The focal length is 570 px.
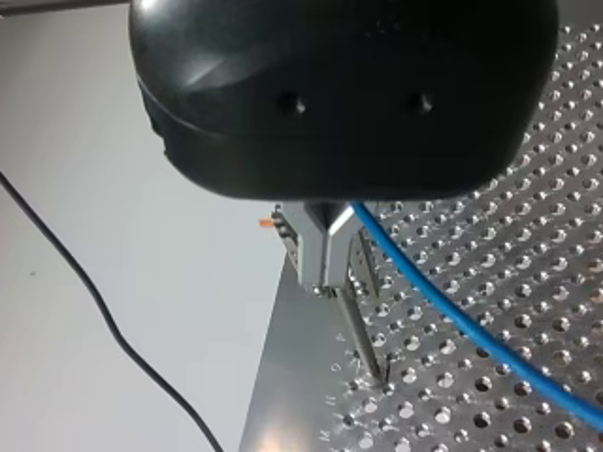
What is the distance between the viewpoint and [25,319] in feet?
4.170

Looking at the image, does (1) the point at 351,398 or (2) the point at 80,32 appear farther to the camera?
(2) the point at 80,32

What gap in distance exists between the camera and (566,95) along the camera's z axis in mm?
420

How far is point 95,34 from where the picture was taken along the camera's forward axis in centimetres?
186.8

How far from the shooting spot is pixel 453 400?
1.042ft

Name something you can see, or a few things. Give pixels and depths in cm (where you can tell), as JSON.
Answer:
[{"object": "cable", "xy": [477, 330]}, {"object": "thin post", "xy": [366, 343], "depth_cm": 29.9}]

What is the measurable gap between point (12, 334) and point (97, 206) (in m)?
0.357

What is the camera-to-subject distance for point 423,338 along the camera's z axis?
342 mm

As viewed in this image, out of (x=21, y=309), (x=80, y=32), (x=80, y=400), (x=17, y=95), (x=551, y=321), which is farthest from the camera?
(x=80, y=32)

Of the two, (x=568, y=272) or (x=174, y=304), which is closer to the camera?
(x=568, y=272)

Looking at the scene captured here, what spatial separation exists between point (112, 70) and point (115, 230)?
63.0 cm

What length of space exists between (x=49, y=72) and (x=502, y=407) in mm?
1841

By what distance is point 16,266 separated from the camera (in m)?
1.372

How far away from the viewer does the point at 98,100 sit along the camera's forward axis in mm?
1661

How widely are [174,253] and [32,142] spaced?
0.681 meters

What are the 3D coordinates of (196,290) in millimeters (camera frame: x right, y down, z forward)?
(-217, 135, 1176)

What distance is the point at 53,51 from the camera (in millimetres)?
1868

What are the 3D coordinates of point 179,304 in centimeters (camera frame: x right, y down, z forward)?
(-25.1, 16.1, 116.8)
